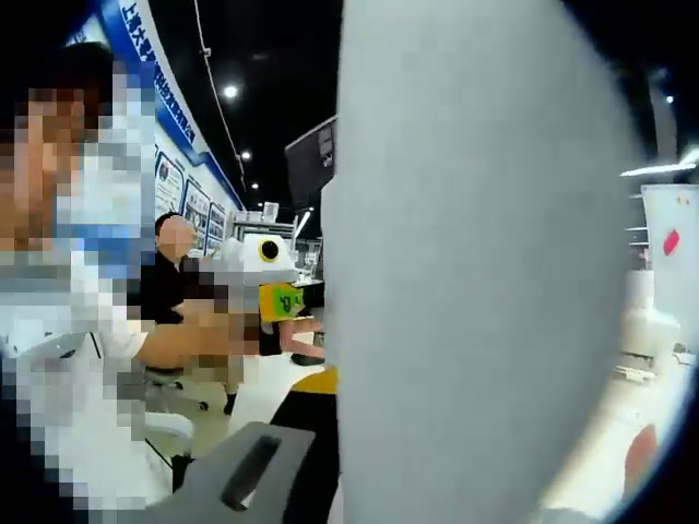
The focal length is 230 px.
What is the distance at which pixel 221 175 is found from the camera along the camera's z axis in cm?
322.4

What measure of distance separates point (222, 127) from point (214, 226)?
5.469ft

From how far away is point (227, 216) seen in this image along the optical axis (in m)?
4.084

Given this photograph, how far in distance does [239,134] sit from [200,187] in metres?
0.991

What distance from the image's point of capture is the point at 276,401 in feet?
1.106

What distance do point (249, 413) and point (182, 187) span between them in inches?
103.32

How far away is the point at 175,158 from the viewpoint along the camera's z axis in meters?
1.624

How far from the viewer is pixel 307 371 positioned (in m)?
0.467

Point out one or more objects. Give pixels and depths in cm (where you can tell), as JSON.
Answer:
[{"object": "seated person", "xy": [169, 262]}, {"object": "blue-trimmed poster wall", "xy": [180, 185], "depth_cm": 188.8}]

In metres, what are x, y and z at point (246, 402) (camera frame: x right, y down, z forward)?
(-0.179, 0.236, 0.313)

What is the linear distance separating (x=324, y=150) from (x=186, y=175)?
2.166 m

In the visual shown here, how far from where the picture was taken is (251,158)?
3.453 meters

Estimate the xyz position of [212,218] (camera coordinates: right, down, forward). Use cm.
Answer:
(-222.2, -73.7, 316.3)

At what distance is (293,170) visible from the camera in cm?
101.9

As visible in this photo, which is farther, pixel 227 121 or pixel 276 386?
pixel 227 121

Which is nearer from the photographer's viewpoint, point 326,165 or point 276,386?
point 276,386

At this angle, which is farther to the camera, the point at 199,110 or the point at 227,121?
the point at 227,121

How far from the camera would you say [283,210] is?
4.923 metres
